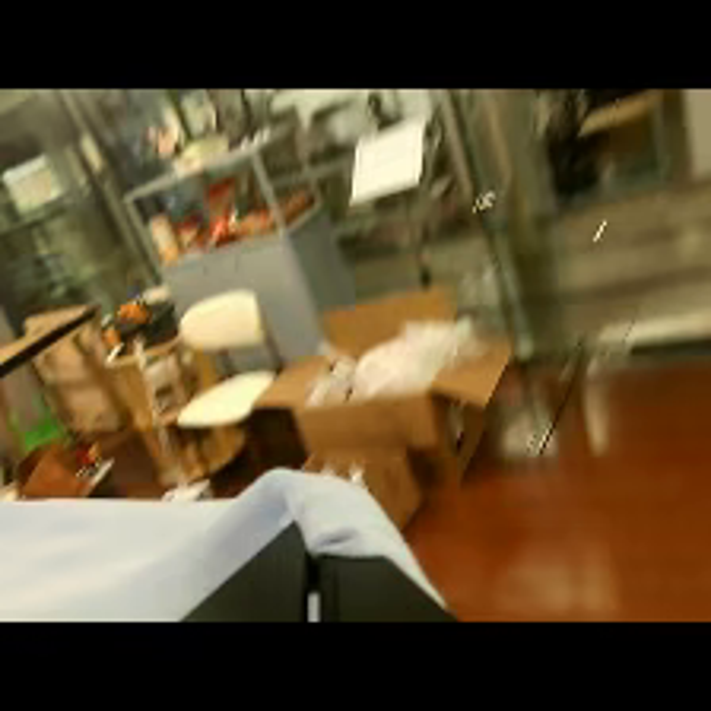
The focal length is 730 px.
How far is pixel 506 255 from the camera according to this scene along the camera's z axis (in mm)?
3032

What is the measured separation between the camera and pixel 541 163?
2.85m

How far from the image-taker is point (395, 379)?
2505mm

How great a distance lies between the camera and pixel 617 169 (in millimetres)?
2811

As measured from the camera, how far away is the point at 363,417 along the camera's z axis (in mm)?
2547

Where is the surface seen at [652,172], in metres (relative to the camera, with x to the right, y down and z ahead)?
(1.306, -0.848, 2.776)

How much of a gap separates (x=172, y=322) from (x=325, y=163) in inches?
38.54

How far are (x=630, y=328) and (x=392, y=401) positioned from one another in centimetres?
120.2

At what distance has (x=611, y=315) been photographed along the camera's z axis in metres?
2.99

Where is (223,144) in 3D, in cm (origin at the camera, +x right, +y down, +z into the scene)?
(-37.7, -112.5, 325.2)

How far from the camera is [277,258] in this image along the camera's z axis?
299.9 cm

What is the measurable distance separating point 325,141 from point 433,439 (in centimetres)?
141.2

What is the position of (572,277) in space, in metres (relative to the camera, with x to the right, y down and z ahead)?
(1.087, -0.486, 2.991)

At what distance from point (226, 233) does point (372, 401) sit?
1160 millimetres

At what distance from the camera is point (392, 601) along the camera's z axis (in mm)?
139

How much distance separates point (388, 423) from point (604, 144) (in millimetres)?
1383

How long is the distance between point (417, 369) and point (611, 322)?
3.337ft

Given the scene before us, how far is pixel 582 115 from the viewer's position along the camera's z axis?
276.1 cm
